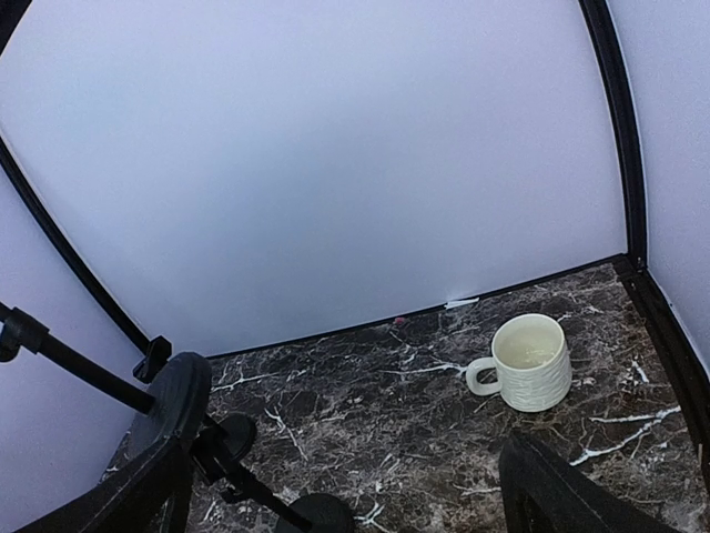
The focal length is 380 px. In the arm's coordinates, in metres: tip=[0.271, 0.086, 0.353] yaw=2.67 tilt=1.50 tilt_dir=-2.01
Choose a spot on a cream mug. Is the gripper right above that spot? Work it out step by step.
Cream mug: at (528, 347)
Where the gripper would land: below the image
Error right in the image ≈ 0.116 m
Error up in the image ≈ 0.278 m
Image right, in the arm's axes = (cos(yaw), sin(yaw)) = (cos(2.67), sin(2.67)) = (-0.891, 0.454)
Image up, in the arm's axes = (-sin(yaw), cos(yaw)) = (-0.454, -0.891)
Move = error right × image right + error up × image up = 0.116 × (-0.891, 0.454) + 0.278 × (-0.454, -0.891) = (-0.230, -0.195) m
Goal = tip + move = (0.271, 0.086) + (-0.230, -0.195) = (0.041, -0.109) m
Distance to move = √((-0.230)² + (-0.195)²) = 0.302 m
Lined up (within 0.02 m)? 0.302 ≥ 0.02, so no
